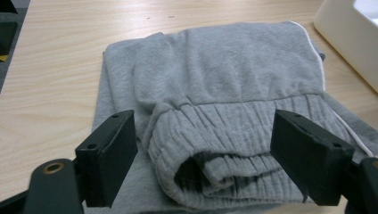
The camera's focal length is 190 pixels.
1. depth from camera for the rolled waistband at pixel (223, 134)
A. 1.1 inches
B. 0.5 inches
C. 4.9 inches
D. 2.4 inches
C. 4.9 inches
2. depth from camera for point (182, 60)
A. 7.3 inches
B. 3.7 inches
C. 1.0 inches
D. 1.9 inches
A. 7.3 inches
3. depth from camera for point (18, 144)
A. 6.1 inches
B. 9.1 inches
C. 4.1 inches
A. 6.1 inches
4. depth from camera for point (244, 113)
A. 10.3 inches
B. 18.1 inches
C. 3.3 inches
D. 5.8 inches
D. 5.8 inches
